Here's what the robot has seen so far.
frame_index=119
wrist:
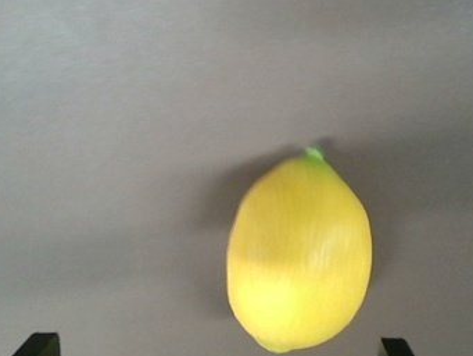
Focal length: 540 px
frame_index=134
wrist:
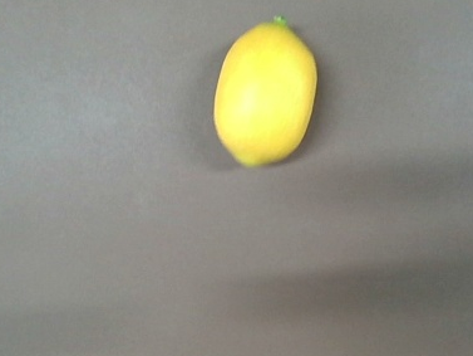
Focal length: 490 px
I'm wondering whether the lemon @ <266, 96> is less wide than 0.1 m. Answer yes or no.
yes
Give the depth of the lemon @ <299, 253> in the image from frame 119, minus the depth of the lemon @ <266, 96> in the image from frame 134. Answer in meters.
-0.060
